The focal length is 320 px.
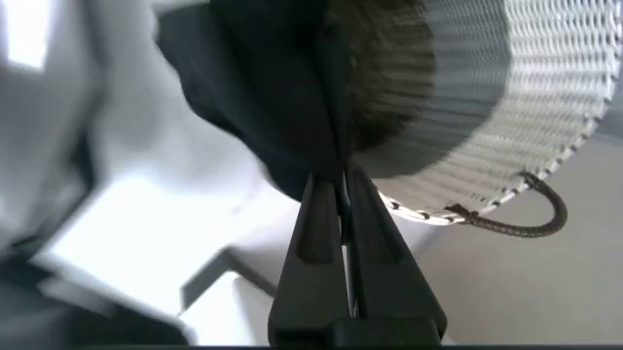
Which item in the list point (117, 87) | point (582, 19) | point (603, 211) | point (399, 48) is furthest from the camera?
point (603, 211)

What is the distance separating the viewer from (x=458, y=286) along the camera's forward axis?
94.2 centimetres

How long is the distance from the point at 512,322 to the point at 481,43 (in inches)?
28.05

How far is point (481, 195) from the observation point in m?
0.408

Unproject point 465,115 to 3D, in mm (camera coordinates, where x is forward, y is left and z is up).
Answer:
(602, -301, 115)

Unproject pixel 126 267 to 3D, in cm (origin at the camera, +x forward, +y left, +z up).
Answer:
(71.6, 41.8, -21.2)

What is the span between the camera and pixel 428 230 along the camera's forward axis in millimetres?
1066

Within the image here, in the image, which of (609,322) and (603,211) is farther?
(603,211)

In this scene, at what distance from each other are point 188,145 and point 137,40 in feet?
0.702

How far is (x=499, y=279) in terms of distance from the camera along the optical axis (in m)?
0.889

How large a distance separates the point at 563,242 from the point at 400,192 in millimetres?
743

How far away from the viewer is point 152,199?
677mm

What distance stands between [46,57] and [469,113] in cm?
73.6

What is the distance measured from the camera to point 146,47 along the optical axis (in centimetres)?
57.4

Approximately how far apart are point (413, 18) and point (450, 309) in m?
0.793

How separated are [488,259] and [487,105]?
55.7 cm

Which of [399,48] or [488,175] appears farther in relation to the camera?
[399,48]

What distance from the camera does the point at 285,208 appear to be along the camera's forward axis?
815 mm

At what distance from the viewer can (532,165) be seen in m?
0.445

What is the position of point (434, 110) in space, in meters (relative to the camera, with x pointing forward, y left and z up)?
(0.658, -0.263, 0.136)

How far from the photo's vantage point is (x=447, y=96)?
65.7 cm

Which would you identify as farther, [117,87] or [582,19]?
[117,87]

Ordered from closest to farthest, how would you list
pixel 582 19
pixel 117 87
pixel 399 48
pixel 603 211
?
pixel 582 19
pixel 117 87
pixel 399 48
pixel 603 211
